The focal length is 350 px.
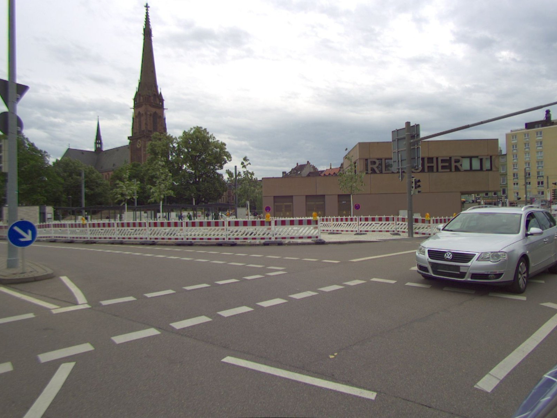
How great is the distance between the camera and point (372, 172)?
31961 mm

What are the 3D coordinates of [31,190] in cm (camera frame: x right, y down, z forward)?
(-5498, -394, 7668)

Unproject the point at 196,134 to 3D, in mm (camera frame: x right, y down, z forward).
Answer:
(-17637, -15397, 74398)

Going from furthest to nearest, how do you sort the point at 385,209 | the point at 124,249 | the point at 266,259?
1. the point at 385,209
2. the point at 124,249
3. the point at 266,259

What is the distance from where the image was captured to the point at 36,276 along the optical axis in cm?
739

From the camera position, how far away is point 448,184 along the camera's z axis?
31797mm

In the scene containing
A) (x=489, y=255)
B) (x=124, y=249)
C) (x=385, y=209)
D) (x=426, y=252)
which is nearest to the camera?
(x=489, y=255)

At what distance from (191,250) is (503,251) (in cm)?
1035

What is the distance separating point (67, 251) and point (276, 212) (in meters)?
20.5

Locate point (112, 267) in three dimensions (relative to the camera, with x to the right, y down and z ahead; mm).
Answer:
(-4351, 1481, 9055)

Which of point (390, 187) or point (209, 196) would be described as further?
point (209, 196)

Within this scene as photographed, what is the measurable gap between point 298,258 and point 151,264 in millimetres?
4137

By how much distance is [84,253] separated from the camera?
12800 millimetres

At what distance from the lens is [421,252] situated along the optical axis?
6690mm

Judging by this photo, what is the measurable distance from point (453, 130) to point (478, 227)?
1087 cm

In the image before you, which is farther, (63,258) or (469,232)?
(63,258)

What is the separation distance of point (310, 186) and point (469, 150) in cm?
1494

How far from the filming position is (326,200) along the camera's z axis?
32.1 metres

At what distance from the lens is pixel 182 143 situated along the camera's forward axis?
77232 millimetres

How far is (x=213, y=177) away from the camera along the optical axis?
3053 inches

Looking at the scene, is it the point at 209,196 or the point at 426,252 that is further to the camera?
the point at 209,196

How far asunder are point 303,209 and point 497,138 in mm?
18780

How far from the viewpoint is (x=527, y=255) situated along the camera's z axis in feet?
20.4
